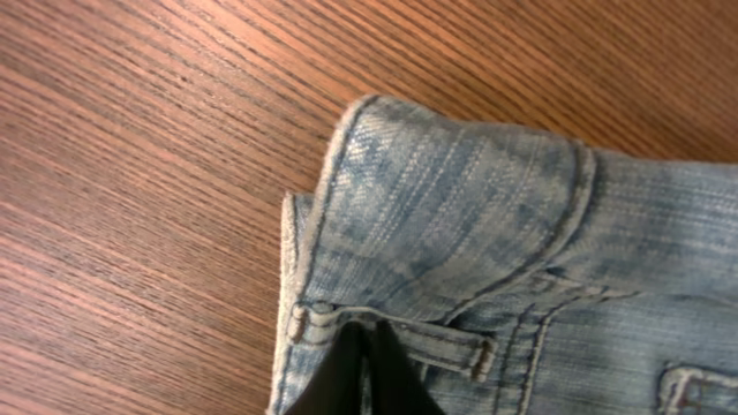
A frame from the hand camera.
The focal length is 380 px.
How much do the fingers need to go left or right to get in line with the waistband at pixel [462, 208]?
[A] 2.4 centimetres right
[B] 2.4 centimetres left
A
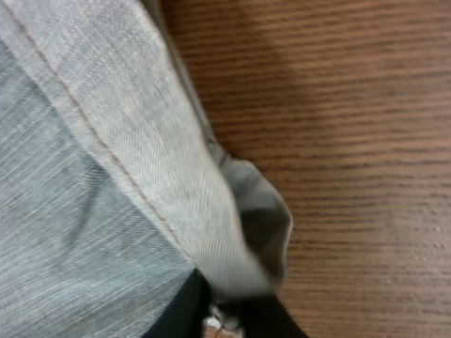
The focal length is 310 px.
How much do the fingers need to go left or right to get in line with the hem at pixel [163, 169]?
1.9 centimetres left
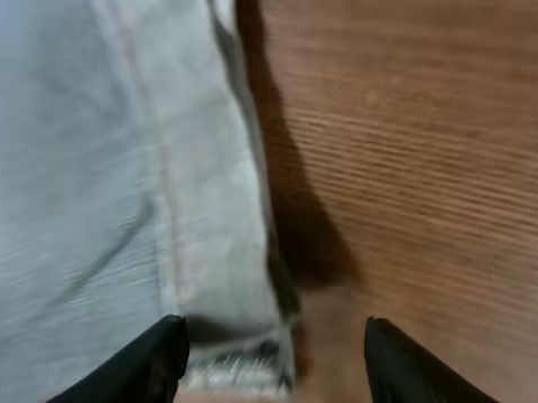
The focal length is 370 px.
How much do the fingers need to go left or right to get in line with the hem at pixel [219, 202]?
1.9 centimetres left
